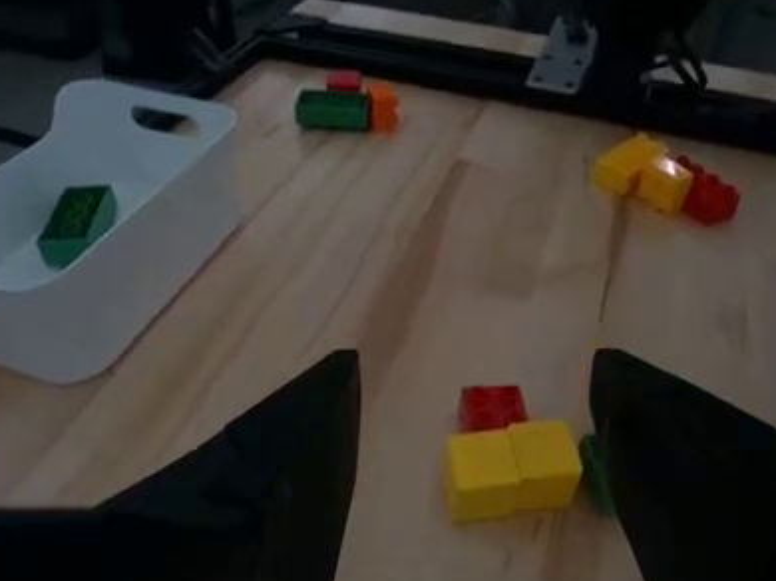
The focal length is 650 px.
A grasp on the yellow block seen at (550, 468) requires a jaw opening of about 3 cm.
The yellow block seen at (550, 468) and the red block seen at (492, 406) are 5 cm apart.
